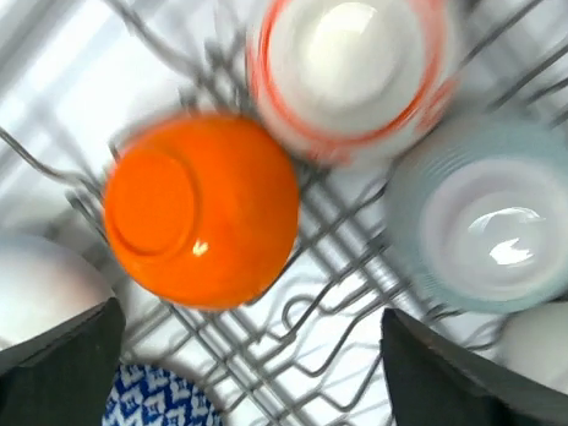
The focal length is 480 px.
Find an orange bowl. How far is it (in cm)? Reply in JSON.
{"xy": [202, 217], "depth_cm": 22.8}
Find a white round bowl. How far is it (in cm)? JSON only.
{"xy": [9, 290], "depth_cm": 26.9}
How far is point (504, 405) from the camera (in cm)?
7.6
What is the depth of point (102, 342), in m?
0.133
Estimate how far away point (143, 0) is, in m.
0.279
